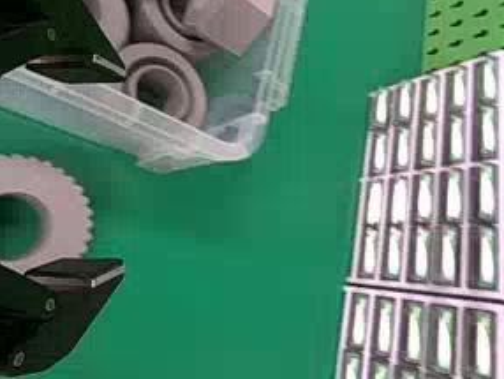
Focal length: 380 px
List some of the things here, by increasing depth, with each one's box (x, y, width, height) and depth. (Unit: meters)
- gray plastic ring: [120, 42, 88, 87]; 0.347 m
- gray plastic ring: [123, 65, 67, 55]; 0.388 m

